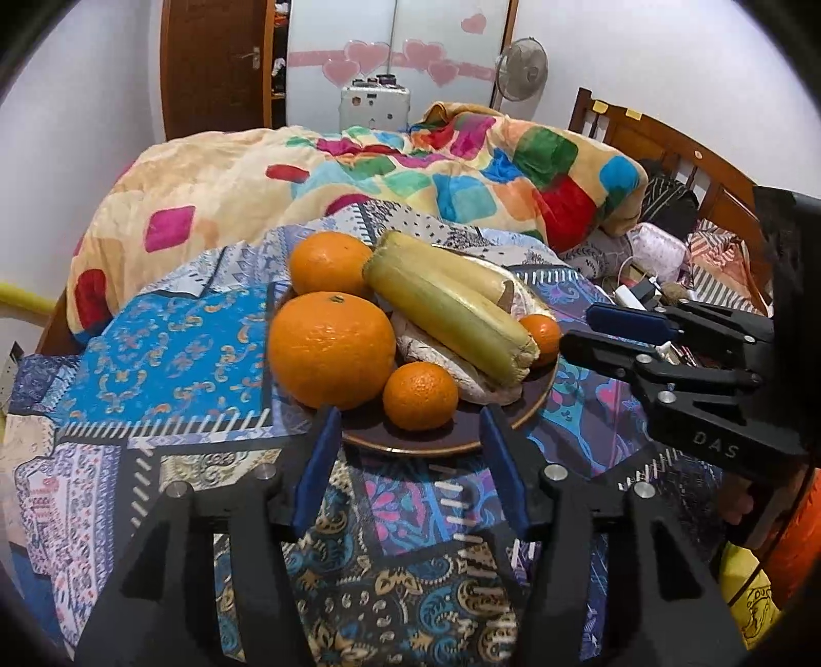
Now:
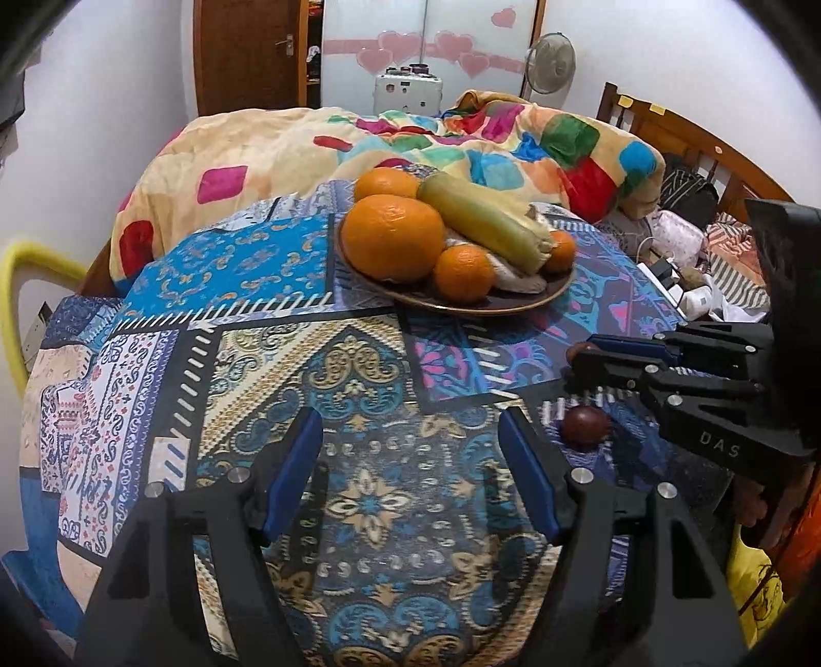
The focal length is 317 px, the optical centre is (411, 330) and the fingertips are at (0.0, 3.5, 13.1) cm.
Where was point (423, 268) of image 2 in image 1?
[369, 393]
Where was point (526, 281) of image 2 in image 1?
[498, 394]
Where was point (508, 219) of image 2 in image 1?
[478, 320]
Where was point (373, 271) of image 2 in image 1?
[308, 402]
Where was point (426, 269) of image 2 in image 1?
[373, 394]
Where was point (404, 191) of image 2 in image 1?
[347, 272]
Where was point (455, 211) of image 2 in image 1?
[411, 303]
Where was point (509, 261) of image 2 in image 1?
[478, 369]
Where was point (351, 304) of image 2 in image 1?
[292, 426]
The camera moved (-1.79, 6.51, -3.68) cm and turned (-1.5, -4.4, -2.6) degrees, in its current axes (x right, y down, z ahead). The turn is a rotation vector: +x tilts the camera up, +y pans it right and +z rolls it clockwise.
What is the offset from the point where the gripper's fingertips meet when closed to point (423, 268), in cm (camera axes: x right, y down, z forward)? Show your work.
In image 1: (369, 393)
Lens distortion: small
Without the rotation = (369, 393) rotated by (1.5, 4.4, 2.6) degrees = (391, 383)
Disparity in y = 383 - 268 = 115 px
Pixels from centre = 383 - 330 = 53 px
Depth = (focal length × move down - pixels from centre × move ahead) / disparity = (317 × 6.51 - 53 × (-3.68)) / 115 = (2063.67 - (-195.04)) / 115 = 2258.71 / 115 = 19.6 cm
Right of the camera ≈ 0.8 cm
Down from the camera ≈ -4.0 cm
Offset = (right, down, depth) - fingertips = (0.8, -4.0, 19.6) - (0.0, 3.5, 13.1) = (0.8, -7.5, 6.5) cm
If I closed now, would that point be between the fingertips? no
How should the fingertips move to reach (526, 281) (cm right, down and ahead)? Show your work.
In image 1: (498, 394)
Lens distortion: small
Without the rotation = (498, 394) rotated by (1.5, 4.4, 2.6) degrees = (521, 391)
Disparity in y = 391 - 281 = 110 px
Pixels from centre = 391 - 330 = 61 px
Depth = (focal length × move down - pixels from centre × move ahead) / disparity = (317 × 6.51 - 61 × (-3.68)) / 110 = (2063.67 - (-224.48)) / 110 = 2288.15 / 110 = 20.8 cm
Right of the camera ≈ 8.0 cm
Down from the camera ≈ -3.4 cm
Offset = (right, down, depth) - fingertips = (8.0, -3.4, 20.8) - (0.0, 3.5, 13.1) = (8.0, -6.9, 7.7) cm
If I closed now, would that point be between the fingertips? no
